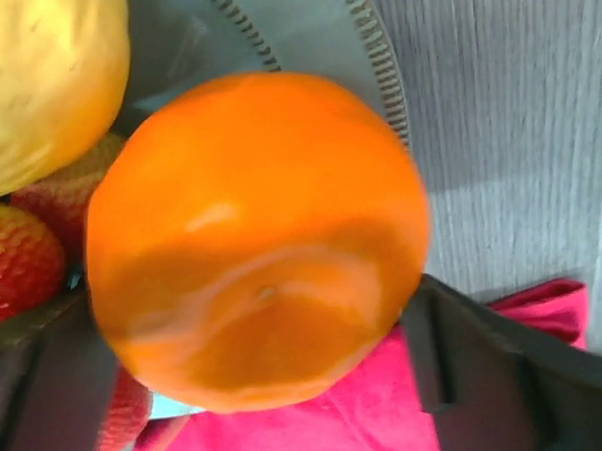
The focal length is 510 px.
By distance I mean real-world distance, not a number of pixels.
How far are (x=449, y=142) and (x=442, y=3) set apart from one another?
4.3cm

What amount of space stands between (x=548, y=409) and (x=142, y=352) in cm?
7.7

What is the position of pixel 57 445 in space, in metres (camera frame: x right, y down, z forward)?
(-0.050, 0.045, 0.101)

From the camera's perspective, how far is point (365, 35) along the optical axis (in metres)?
0.125

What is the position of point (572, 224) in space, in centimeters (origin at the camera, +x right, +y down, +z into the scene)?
(9.8, 0.0, 18.6)

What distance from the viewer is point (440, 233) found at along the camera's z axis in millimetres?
186

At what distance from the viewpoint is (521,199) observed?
0.179 meters

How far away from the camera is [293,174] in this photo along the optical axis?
98 millimetres

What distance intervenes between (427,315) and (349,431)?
113 mm

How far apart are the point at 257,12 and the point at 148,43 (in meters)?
0.030

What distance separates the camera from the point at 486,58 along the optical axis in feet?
0.485

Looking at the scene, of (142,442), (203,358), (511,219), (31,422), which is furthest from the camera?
(142,442)

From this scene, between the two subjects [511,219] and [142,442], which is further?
[142,442]

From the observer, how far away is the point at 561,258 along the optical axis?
7.72 inches

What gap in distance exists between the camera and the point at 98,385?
0.408 feet

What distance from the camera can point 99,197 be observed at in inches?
4.13

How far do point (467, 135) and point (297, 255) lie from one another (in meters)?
0.088

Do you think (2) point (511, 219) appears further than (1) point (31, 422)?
Yes

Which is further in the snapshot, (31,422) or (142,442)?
(142,442)

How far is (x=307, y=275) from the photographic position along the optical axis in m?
0.107

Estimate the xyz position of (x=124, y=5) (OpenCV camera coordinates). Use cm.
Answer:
(-3.6, -4.5, 10.2)

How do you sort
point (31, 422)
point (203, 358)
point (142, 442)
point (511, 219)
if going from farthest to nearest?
point (142, 442) → point (511, 219) → point (203, 358) → point (31, 422)

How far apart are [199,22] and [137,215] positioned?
59 millimetres
